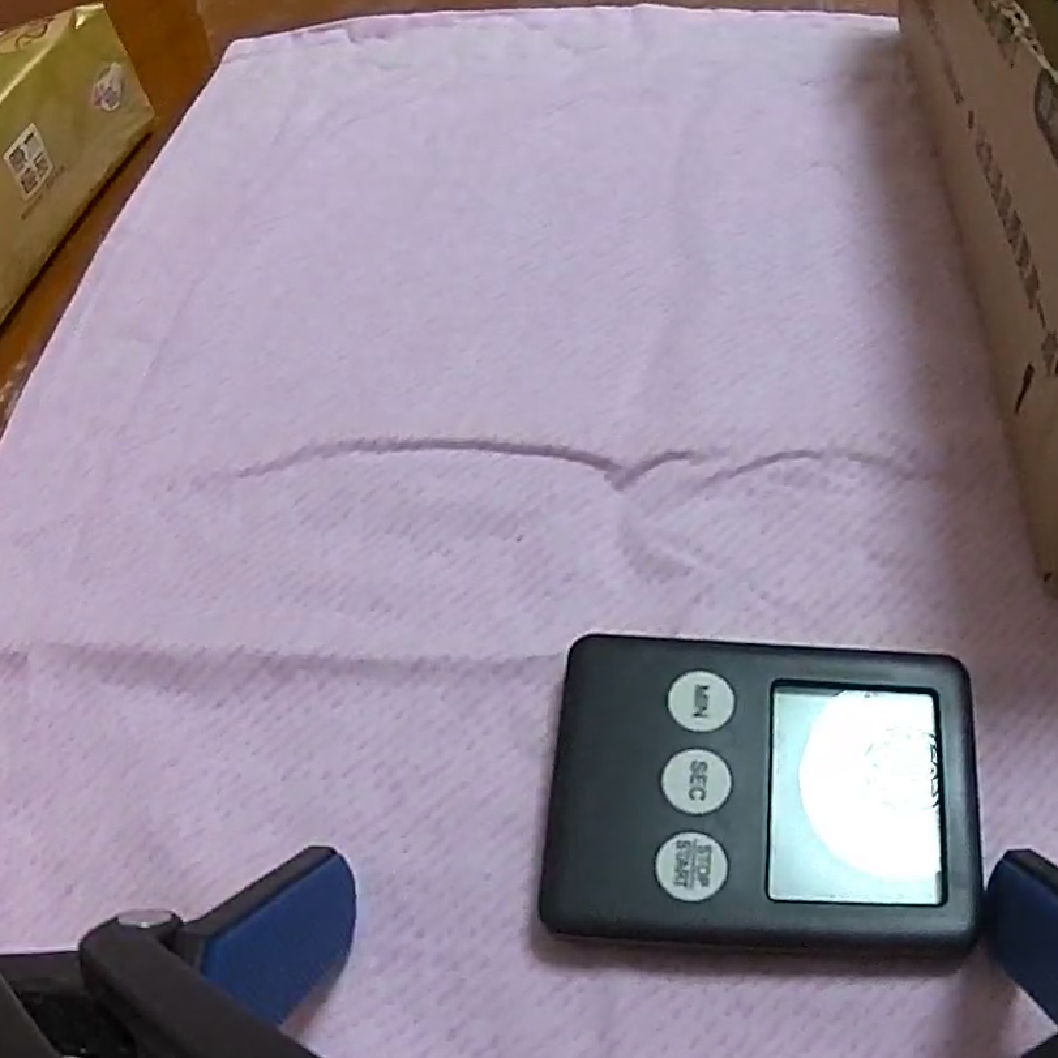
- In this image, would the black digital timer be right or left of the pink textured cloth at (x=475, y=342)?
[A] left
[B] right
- [B]
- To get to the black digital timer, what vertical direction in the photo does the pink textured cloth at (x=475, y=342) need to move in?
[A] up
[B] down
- [B]
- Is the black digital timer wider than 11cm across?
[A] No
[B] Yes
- [A]
